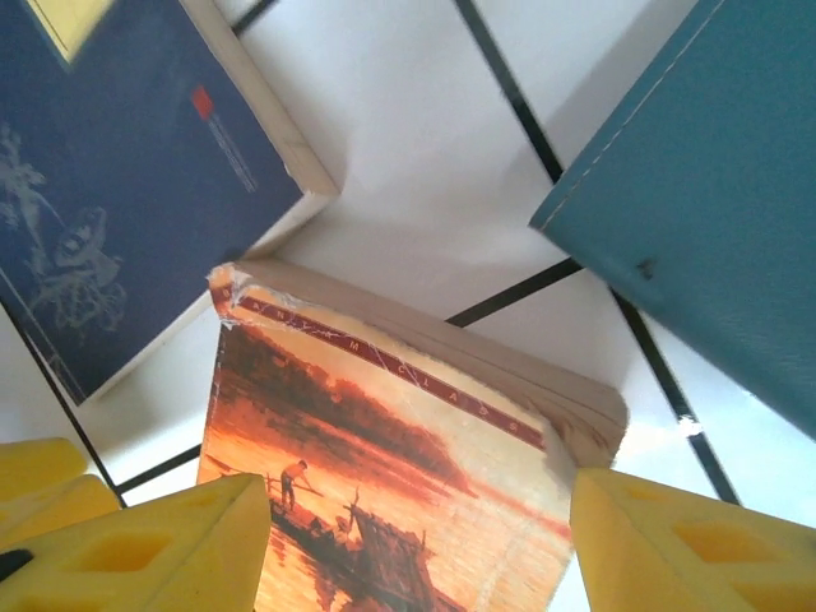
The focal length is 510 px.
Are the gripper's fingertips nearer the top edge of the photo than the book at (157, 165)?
no
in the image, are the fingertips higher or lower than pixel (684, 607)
higher
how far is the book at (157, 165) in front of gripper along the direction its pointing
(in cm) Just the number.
7.8
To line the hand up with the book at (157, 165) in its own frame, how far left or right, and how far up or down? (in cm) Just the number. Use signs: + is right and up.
[-7.4, 4.6]
